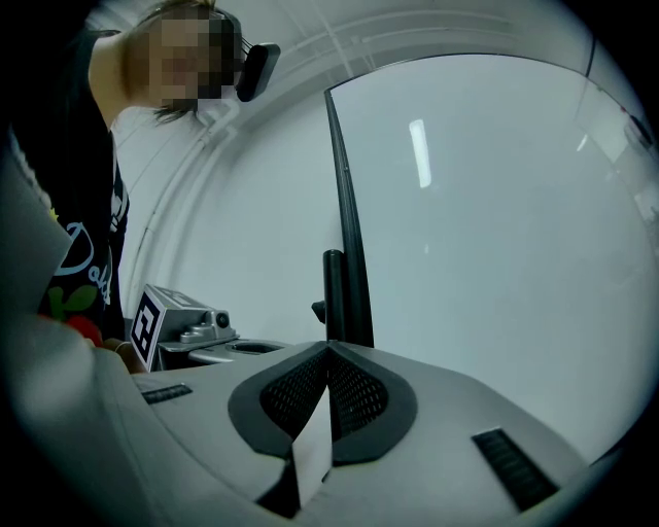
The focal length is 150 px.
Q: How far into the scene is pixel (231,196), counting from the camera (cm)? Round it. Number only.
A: 96
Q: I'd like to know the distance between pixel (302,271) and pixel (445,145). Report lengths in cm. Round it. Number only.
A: 70
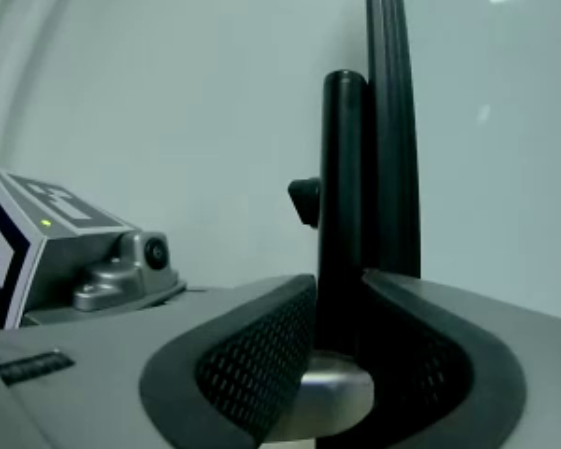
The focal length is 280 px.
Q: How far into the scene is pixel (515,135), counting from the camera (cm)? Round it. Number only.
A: 29
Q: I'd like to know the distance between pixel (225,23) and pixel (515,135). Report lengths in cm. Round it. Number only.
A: 62
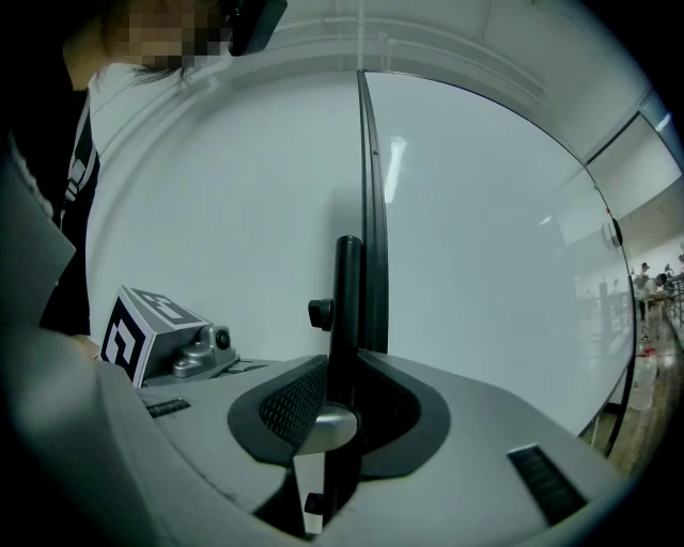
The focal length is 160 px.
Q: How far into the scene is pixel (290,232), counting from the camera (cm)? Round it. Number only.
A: 45
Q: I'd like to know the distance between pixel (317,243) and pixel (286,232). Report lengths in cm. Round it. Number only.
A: 10
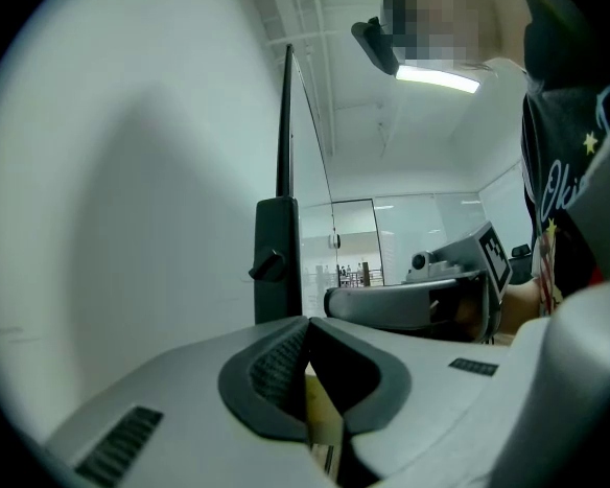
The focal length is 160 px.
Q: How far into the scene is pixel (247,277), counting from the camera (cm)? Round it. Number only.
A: 56
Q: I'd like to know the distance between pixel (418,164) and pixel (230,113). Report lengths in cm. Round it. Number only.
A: 285
